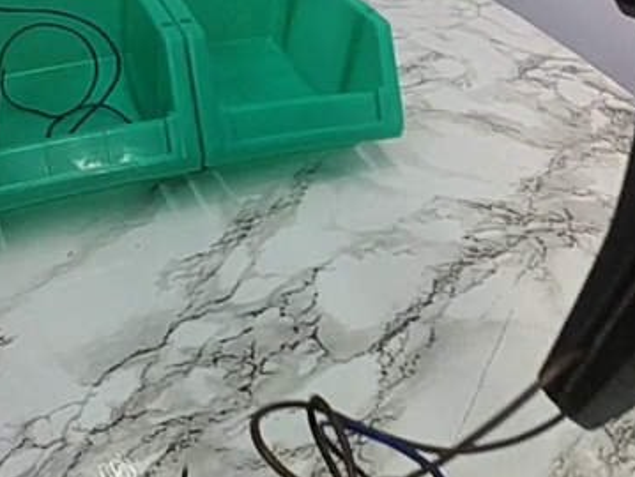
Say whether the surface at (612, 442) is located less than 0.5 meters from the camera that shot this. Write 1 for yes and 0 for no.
1
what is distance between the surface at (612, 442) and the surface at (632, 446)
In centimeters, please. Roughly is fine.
1 centimeter
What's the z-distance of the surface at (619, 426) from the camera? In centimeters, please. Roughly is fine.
25 centimeters
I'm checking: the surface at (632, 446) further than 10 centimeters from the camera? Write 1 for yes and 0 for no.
1
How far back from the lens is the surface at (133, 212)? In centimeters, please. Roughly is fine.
30 centimeters
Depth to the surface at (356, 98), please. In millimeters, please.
329 millimeters
